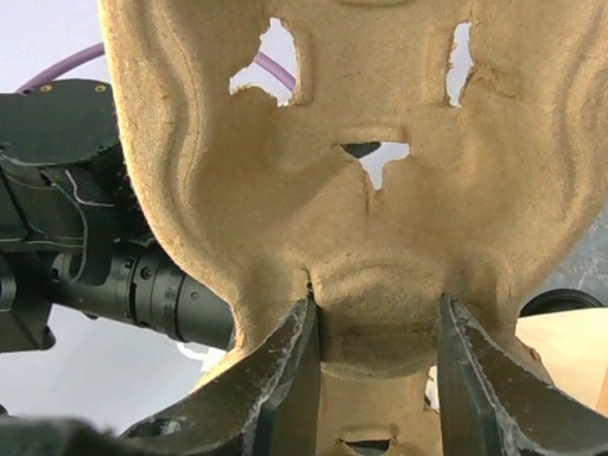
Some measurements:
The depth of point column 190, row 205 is 134mm.
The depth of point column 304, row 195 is 157mm.
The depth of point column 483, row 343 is 106mm.
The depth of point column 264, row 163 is 156mm.
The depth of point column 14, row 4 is 655mm.
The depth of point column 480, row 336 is 110mm.
